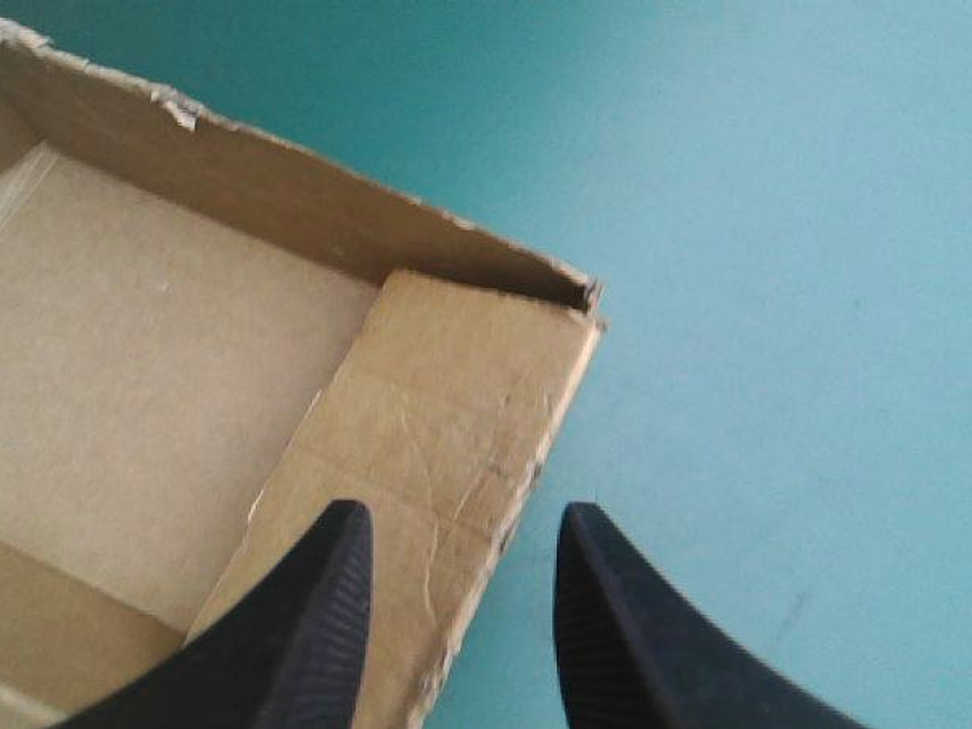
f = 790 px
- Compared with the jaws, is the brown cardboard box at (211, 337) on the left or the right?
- left
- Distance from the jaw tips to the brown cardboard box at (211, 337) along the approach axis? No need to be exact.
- 9 in
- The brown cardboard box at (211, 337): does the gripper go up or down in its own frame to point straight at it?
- down
